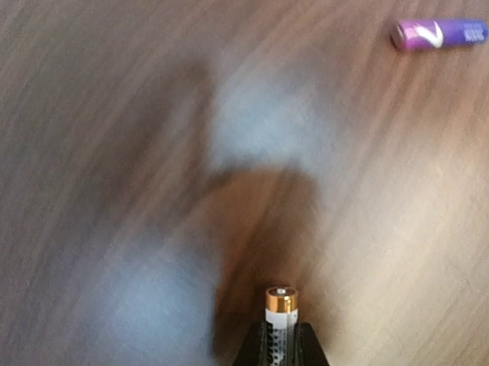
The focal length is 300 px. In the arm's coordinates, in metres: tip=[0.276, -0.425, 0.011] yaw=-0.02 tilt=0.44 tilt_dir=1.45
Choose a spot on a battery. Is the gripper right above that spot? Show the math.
Battery: pixel (411, 35)
Going straight down, the gripper lands at: (281, 335)
Gap right in the image ≈ 0.045 m
Gap up in the image ≈ 0.103 m
Image right, in the arm's axes = (cos(yaw), sin(yaw)) = (cos(-0.02), sin(-0.02)) = (1.000, -0.020)
Image up, in the arm's axes = (-sin(yaw), cos(yaw)) = (0.020, 1.000)
Move = gap right × image right + gap up × image up = 0.045 × (1.000, -0.020) + 0.103 × (0.020, 1.000) = (0.047, 0.102) m
Goal = tip + move = (0.276, -0.425) + (0.047, 0.102) = (0.323, -0.323) m
Length of the move = √(0.047² + 0.102²) = 0.112 m
Lined up (within 0.02 m)? 0.112 ≥ 0.02, so no
